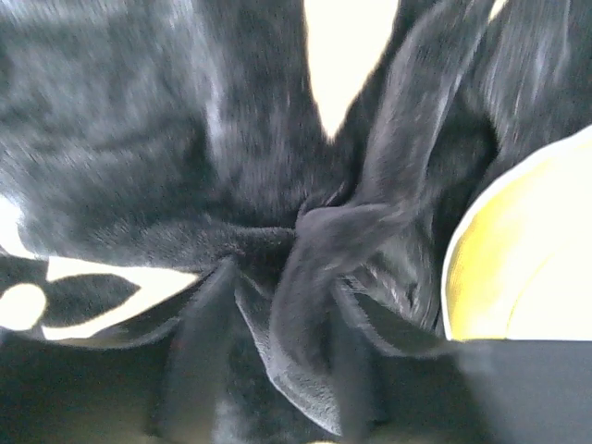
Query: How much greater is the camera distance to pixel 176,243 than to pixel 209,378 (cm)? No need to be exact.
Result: 7 cm
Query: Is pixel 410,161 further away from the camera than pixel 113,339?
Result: Yes
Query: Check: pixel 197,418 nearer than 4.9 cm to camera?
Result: No
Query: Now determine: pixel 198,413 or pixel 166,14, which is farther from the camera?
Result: Pixel 166,14
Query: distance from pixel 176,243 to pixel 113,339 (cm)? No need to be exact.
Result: 10 cm
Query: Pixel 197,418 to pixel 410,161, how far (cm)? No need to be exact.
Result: 12 cm
